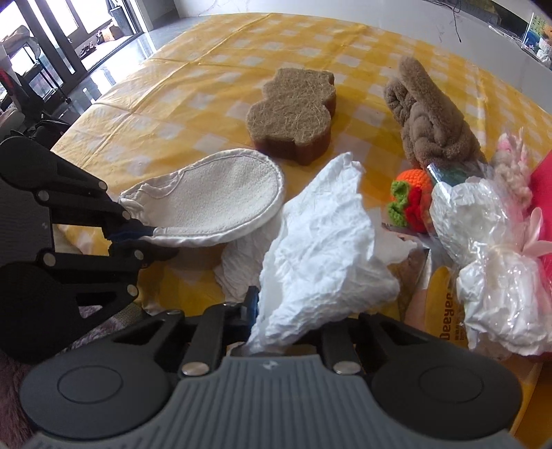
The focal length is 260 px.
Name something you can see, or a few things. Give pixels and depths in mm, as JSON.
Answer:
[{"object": "floor", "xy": [114, 69], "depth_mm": 1434}]

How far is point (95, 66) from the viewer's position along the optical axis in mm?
1575

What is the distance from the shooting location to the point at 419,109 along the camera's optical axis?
0.151 metres

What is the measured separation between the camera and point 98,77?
57.16 inches

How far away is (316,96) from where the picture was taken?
0.721 feet

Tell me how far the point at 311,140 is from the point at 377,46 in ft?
0.968

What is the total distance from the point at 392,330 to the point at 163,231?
0.498ft

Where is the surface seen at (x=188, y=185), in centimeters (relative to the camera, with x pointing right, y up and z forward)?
(-6.0, 3.4, 17.8)

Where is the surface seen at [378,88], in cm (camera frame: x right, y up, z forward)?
(13.1, 17.8, 26.5)

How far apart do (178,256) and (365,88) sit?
28.1 cm

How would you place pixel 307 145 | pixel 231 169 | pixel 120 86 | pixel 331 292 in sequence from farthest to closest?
1. pixel 120 86
2. pixel 307 145
3. pixel 231 169
4. pixel 331 292

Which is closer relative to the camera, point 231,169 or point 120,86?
point 231,169

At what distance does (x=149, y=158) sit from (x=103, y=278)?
0.183 m

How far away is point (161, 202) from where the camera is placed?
0.614ft

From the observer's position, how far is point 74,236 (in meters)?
0.229

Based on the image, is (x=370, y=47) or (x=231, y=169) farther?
(x=370, y=47)

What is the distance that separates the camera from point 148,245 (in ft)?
0.547

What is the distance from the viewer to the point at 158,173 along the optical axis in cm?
24.6
